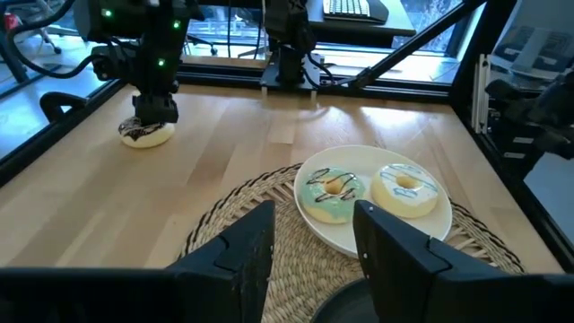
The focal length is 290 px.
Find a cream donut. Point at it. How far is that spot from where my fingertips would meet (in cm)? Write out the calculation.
Where the fingertips would meet: at (316, 215), depth ≈ 11.0 cm
Cream donut: at (404, 187), depth ≈ 37.0 cm
Ahead = object depth − fingertip depth = 37.0 − 11.0 = 26.0 cm
Right of the fingertips ≈ 13.5 cm
Down from the fingertips ≈ 1.0 cm
Total distance = √(ahead² + right² + down²) = √(26.0² + 13.5² + 1.0²) = 29.3 cm
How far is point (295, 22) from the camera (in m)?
0.538
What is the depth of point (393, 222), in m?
0.085
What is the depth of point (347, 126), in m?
0.544
